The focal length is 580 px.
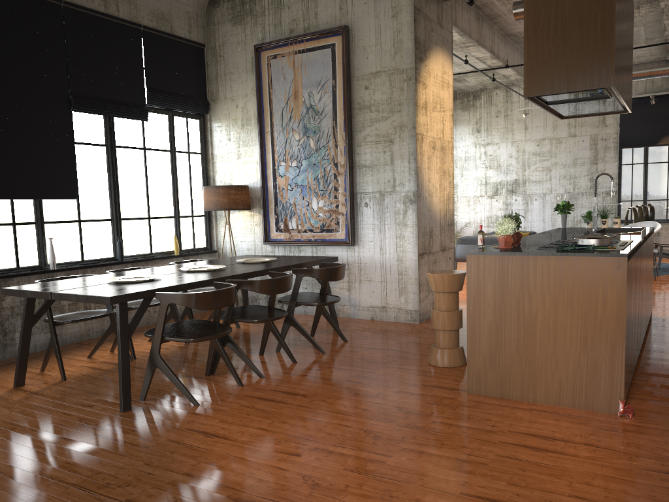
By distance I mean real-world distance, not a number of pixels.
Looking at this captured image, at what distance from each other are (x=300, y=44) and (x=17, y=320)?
17.8ft

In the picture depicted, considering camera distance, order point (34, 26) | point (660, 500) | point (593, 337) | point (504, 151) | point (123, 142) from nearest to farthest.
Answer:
point (660, 500) → point (593, 337) → point (34, 26) → point (123, 142) → point (504, 151)

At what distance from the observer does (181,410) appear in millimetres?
4935

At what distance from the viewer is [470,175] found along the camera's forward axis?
1885 centimetres

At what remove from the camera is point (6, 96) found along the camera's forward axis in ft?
22.4

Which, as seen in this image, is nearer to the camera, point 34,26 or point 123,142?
point 34,26

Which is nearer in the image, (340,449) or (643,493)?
(643,493)

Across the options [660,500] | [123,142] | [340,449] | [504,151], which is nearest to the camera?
[660,500]

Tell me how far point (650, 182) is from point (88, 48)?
1494 cm

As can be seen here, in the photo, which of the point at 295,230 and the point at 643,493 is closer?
the point at 643,493

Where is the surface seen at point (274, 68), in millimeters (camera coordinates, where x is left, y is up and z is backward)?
(928, 3091, -8893)

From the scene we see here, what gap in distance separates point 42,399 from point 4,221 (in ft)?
8.80

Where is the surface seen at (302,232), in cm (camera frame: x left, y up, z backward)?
(49, 58, -895)

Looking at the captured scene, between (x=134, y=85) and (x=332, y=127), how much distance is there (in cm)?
293

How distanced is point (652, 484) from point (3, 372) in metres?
6.19

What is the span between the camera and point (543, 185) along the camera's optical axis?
17738mm

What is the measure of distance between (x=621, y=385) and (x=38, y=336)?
6.53 meters

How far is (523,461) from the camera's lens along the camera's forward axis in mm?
3762

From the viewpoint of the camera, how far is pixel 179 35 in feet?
29.8

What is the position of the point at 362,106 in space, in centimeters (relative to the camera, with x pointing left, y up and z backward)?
(-40, 233, -826)

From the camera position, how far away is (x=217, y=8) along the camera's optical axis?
9.41 m

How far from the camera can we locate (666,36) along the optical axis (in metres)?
10.9

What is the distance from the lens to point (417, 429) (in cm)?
435
